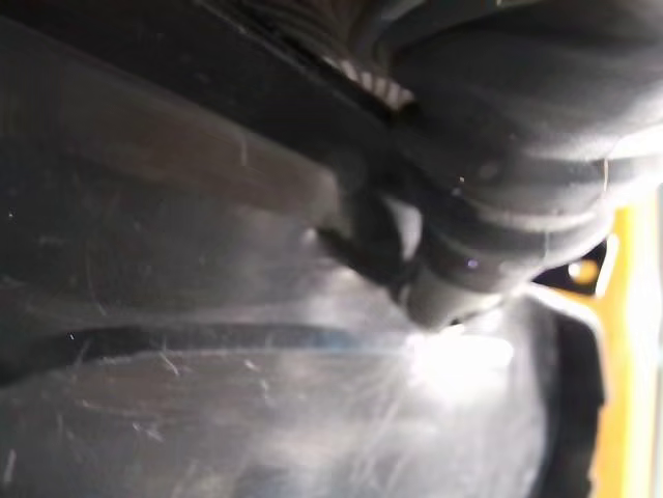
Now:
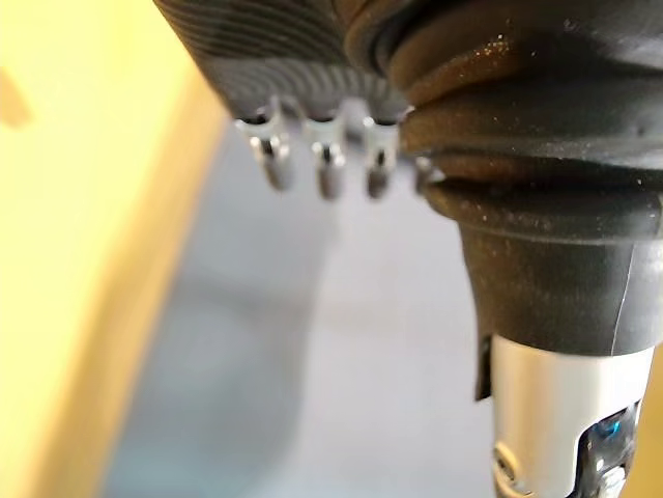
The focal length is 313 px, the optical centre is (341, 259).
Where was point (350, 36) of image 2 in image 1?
moved
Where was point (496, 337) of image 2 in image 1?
on the gripper
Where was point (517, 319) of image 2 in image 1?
on the gripper
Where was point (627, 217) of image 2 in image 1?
moved
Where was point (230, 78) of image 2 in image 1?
moved
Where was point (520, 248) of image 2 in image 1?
on the gripper
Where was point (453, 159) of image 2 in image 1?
on the gripper
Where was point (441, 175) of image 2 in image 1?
on the gripper
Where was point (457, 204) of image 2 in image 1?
on the gripper
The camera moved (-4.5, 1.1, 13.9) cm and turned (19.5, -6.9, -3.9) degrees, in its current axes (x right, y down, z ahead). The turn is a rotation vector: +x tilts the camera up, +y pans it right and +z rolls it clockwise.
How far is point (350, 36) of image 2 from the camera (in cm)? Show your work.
In image 1: it moved, so can't triangulate
Estimated depth ~ 6.7 cm
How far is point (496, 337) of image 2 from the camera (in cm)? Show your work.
In image 1: it moves with the camera, so can't triangulate
Estimated depth ~ 6.2 cm
